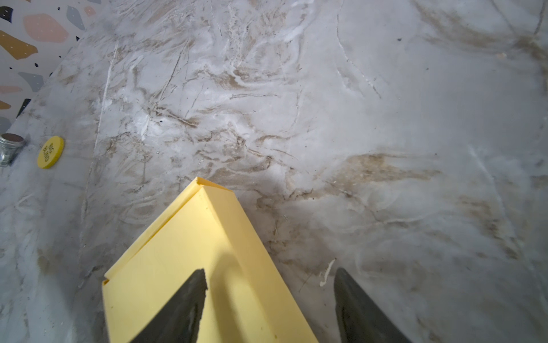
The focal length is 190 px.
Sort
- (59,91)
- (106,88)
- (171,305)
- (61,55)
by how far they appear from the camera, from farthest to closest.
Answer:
1. (61,55)
2. (59,91)
3. (106,88)
4. (171,305)

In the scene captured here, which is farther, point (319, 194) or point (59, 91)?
point (59, 91)

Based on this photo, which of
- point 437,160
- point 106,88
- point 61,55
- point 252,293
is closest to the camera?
point 252,293

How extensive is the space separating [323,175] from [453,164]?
0.264 feet

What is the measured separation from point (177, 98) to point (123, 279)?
0.604 feet

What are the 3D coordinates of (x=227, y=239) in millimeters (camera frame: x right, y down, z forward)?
(-23, 36, 106)

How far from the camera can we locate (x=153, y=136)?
229 millimetres

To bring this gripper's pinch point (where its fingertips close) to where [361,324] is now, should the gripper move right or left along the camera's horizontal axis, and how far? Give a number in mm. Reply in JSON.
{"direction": "right", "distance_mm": 33}

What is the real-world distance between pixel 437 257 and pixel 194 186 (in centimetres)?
15.1

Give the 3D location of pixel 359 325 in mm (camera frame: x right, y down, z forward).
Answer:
(32, 52, 69)

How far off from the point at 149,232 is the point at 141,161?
12.5cm

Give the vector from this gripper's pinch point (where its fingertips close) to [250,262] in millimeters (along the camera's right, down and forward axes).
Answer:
(-9, -1, 14)

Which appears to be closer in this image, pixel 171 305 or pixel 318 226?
pixel 171 305

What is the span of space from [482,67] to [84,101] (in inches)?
19.26

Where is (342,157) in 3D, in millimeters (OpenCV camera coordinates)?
(56, -8, 147)

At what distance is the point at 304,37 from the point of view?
19.6cm

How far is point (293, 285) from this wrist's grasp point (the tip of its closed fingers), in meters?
0.05

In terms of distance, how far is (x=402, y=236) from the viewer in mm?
120

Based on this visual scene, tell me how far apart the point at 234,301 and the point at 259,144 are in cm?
11.6

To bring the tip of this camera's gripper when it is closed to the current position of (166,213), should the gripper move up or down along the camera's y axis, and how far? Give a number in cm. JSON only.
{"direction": "up", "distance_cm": 2.3}

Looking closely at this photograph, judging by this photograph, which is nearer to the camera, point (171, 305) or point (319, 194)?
point (171, 305)

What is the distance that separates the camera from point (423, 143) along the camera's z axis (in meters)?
0.13

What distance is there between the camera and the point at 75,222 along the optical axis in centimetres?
23.2

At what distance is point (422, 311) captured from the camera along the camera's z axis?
0.352 feet

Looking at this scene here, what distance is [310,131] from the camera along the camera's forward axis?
0.533 ft

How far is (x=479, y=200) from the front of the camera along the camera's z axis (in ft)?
0.37

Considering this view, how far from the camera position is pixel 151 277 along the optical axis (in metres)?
0.12
